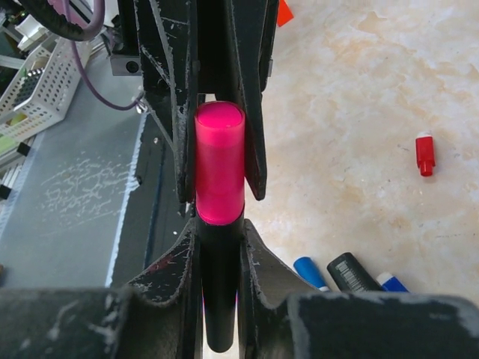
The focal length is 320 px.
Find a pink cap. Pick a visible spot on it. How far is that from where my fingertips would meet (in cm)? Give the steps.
Where the fingertips would meet: at (223, 226), depth ≈ 14.9 cm
Pink cap: at (219, 117), depth ≈ 9.2 cm
Ahead = object depth − fingertip depth = 9.2 − 14.9 = -5.7 cm
Right of the fingertips ≈ 0.0 cm
Down from the fingertips ≈ -3.9 cm
Straight-line distance = √(ahead² + right² + down²) = √((-5.7)² + 0.0² + (-3.9)²) = 6.9 cm
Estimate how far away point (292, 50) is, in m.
0.442
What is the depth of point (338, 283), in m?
0.253
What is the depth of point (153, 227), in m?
0.409
